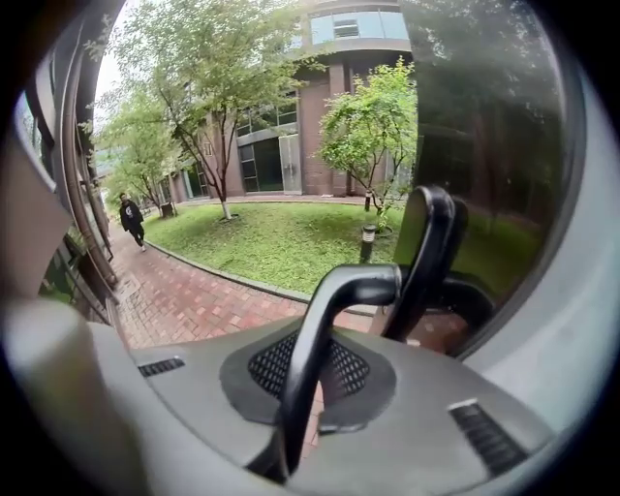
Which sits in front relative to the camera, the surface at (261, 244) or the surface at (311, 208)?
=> The surface at (261, 244)
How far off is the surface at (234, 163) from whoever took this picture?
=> ~6.06 metres
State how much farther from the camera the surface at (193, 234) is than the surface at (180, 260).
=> ~0.86 metres
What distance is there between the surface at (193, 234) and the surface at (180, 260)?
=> ~1.13 metres
